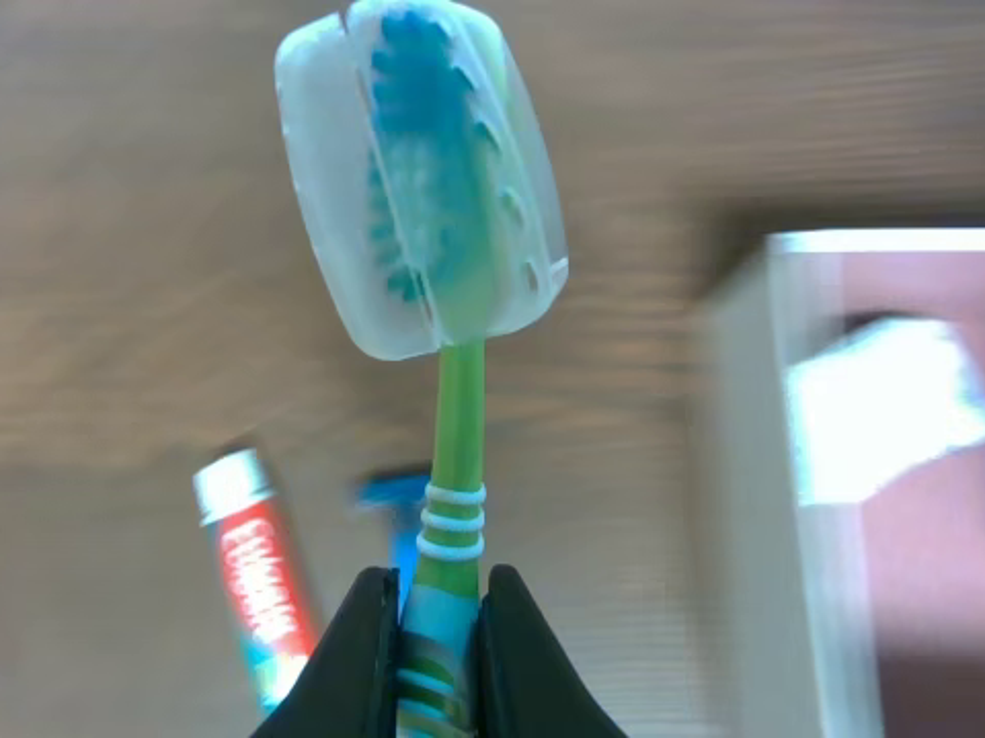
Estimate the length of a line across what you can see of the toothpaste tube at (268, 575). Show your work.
True size: about 2.9 cm
Endpoints: (225, 590), (296, 567)
Apparent size = sqrt((296 - 225)^2 + (590 - 567)^2) = 75 px
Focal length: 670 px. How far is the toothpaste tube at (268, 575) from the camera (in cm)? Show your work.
Depth = focal length * true size / apparent size = 670 * 2.9 / 75 = 25.9 cm
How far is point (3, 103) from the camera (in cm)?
34.2
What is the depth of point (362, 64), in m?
0.079
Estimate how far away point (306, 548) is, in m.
0.288
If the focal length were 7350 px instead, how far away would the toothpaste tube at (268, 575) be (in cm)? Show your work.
Depth = focal length * true size / apparent size = 7350 * 2.9 / 75 = 284.2 cm
